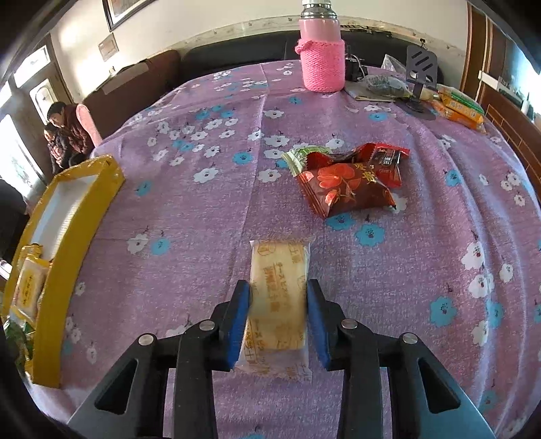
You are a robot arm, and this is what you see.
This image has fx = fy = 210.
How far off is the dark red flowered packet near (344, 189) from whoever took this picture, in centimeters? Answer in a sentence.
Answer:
The dark red flowered packet near (344, 189) has a depth from the camera of 13.4 centimeters.
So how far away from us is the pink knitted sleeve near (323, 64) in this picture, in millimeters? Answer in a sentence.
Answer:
The camera is separated from the pink knitted sleeve near (323, 64) by 251 millimeters.
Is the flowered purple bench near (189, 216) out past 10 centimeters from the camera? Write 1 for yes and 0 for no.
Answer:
1
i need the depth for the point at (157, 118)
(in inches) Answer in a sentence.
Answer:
The distance between the lens and the point at (157, 118) is 13.1 inches.
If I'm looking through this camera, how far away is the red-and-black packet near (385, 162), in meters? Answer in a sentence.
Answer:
Seen from the camera, the red-and-black packet near (385, 162) lies at a depth of 0.166 meters.
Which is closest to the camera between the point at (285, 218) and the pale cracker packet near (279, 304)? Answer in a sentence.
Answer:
Checking the point at (285, 218) against the pale cracker packet near (279, 304), the one with less depth is the pale cracker packet near (279, 304).
